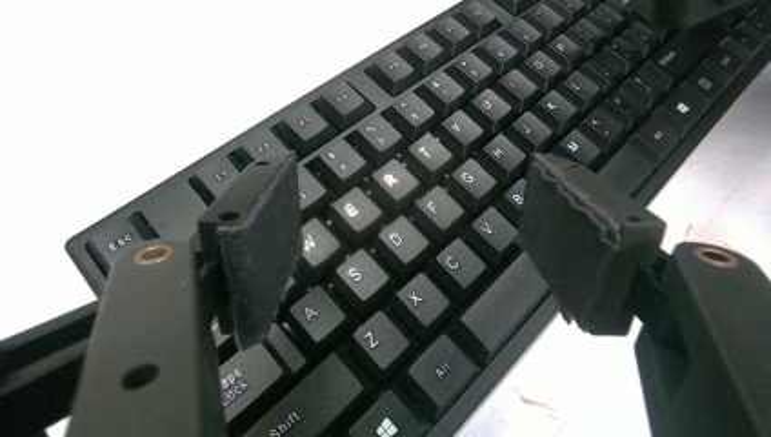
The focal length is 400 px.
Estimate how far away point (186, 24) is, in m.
0.198
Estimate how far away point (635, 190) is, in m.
0.160
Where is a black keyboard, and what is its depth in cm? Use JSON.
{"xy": [419, 310], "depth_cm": 12.7}
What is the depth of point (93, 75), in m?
0.179
